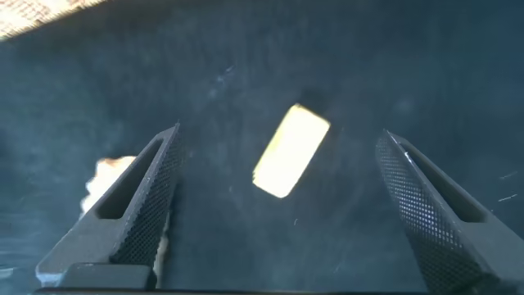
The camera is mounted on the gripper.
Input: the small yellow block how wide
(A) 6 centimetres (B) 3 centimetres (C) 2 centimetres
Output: (B) 3 centimetres
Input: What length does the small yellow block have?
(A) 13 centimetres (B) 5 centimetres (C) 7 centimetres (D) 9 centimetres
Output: (C) 7 centimetres
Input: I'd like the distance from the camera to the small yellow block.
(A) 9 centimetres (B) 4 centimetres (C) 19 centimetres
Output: (C) 19 centimetres
